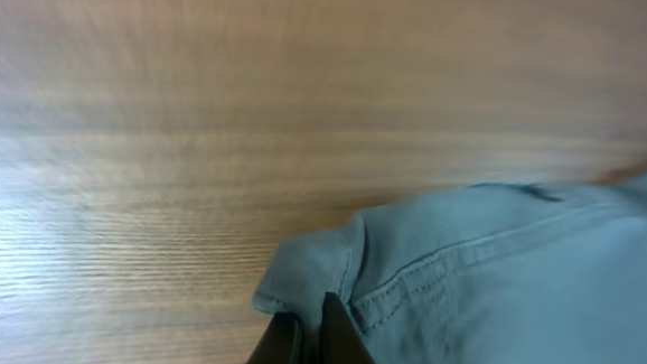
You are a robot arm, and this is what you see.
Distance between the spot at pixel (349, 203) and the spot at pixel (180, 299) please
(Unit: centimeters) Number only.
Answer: 9.2
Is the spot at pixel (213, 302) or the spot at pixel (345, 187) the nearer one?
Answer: spot at pixel (213, 302)
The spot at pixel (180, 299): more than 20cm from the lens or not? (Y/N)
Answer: N.
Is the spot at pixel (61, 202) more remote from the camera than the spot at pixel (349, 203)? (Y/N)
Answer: N.
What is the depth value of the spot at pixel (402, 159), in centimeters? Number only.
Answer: 20.6
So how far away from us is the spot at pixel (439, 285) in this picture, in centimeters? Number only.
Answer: 20.0
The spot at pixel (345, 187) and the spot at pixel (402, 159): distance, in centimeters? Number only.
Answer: 3.9
